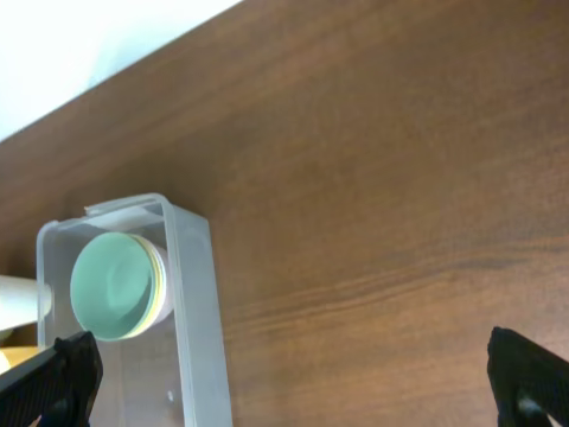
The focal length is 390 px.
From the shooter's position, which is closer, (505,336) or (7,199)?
(505,336)

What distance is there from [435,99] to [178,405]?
0.453 m

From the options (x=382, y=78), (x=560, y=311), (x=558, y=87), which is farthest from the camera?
(x=382, y=78)

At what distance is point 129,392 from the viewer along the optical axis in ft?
1.582

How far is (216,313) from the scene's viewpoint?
0.443 m

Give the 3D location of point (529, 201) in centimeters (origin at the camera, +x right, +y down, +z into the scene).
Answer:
(23.0, -1.2, 35.8)

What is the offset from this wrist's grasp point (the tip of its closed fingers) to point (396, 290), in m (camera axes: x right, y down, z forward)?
(0.113, 0.043, 0.293)

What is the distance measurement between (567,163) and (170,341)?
467 mm

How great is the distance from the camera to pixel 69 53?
20.91 inches

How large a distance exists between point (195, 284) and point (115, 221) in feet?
0.413

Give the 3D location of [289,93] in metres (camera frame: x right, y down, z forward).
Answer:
(0.007, -0.147, 0.469)

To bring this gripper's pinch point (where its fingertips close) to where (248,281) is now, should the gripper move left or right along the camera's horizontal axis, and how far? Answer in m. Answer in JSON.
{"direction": "left", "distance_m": 0.042}

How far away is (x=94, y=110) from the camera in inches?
23.06

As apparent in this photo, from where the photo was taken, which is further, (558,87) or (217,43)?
(217,43)

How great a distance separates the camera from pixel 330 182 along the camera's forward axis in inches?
17.01

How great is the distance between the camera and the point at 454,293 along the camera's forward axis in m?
0.369

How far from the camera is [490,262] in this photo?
14.24 inches

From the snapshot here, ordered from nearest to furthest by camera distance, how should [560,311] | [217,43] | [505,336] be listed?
[505,336], [560,311], [217,43]

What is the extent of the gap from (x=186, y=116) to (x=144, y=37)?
13.5cm

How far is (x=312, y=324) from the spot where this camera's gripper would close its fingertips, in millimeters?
331

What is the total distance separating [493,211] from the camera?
14.48 inches

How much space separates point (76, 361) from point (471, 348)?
1.186ft

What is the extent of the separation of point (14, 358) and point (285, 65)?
0.491 m

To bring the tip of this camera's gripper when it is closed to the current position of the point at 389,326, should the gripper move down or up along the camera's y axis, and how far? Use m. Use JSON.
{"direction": "down", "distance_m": 0.079}

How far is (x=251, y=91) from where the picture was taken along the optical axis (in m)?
0.488

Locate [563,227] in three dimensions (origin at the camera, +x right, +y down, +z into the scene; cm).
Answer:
(25.3, 1.2, 34.5)
